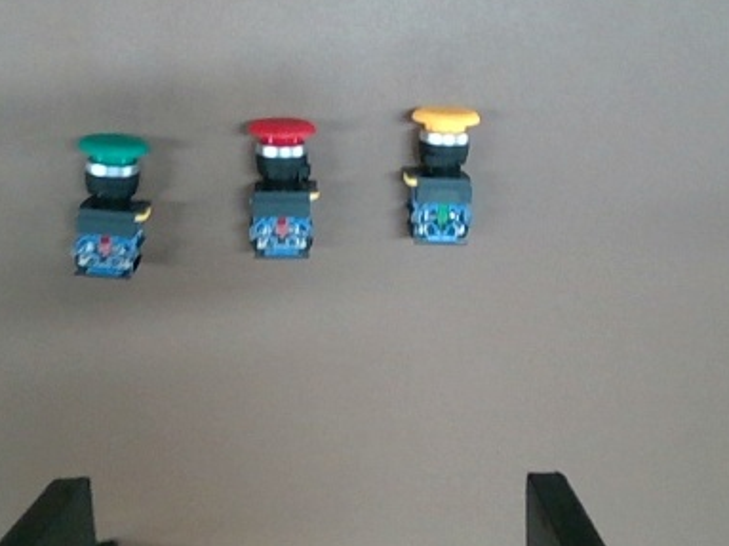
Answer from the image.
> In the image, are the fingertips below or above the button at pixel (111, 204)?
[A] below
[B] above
A
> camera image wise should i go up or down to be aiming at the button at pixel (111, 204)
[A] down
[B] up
B
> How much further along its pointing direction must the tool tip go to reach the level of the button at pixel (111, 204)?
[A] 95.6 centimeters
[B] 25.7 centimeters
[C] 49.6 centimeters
B
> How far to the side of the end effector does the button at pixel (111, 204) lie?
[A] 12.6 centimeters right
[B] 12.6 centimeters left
B
